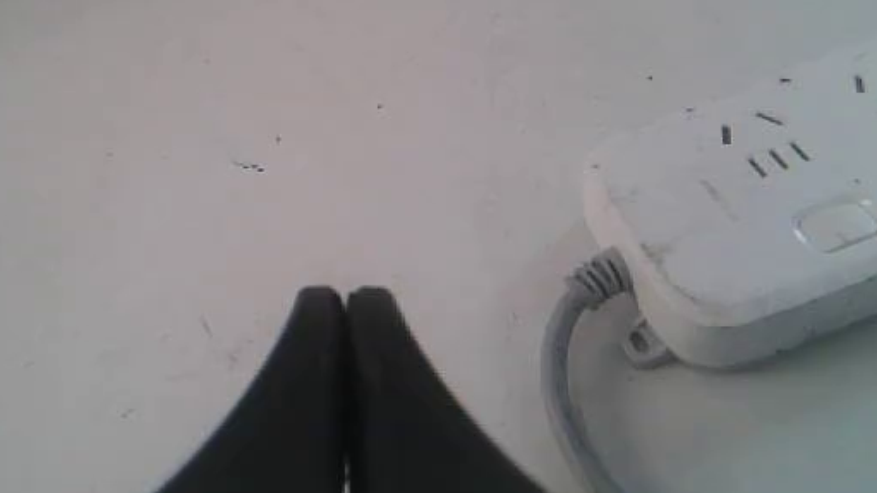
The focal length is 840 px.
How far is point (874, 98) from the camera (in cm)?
22.1
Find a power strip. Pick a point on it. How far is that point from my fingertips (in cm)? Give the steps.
Where the fingertips would meet: at (345, 348), depth: about 12.0 cm
Power strip: at (749, 241), depth: about 20.2 cm
Forward = object depth - fingertip depth = 20.2 - 12.0 = 8.2 cm
Right of the fingertips: about 9.7 cm
Down from the fingertips: about -0.4 cm
Distance = sqrt(forward^2 + right^2 + down^2) = sqrt(8.2^2 + 9.7^2 + (-0.4)^2) = 12.7 cm
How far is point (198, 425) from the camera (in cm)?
24.5
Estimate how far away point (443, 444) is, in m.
0.078
